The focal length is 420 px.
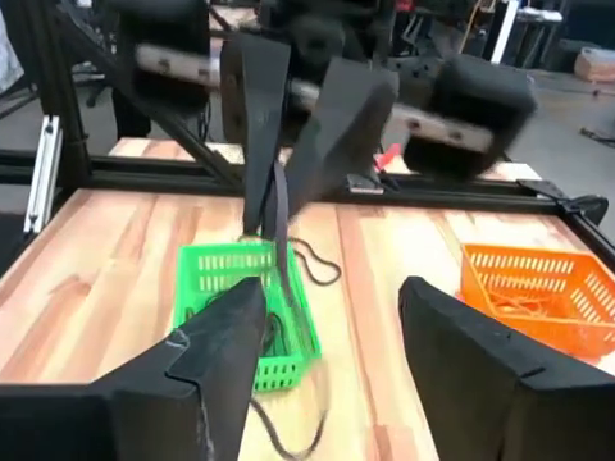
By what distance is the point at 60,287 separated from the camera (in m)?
0.428

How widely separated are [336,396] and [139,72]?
289 mm

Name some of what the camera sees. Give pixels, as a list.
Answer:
- dark brown rubber band (282, 231)
- green basket (238, 274)

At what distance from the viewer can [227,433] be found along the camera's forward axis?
73 millimetres

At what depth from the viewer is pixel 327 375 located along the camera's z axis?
372mm

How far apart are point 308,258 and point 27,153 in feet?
1.501

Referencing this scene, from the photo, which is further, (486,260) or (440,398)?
(486,260)

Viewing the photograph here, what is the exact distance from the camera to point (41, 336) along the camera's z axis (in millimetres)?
376

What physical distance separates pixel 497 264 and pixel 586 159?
330.2 centimetres

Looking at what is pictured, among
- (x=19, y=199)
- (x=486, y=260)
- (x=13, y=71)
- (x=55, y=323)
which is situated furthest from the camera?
(x=13, y=71)

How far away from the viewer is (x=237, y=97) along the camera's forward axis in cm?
17.6

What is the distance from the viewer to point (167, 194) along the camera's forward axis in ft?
1.980

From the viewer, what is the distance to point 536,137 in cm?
344.3

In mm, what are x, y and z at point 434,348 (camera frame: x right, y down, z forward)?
(26, 24, 86)

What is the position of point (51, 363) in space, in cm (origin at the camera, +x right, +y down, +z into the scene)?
(-22.1, 11.4, 35.5)

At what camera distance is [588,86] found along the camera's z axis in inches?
195.42

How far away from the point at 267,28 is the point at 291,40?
0.011m

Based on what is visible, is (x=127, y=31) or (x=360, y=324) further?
(x=360, y=324)
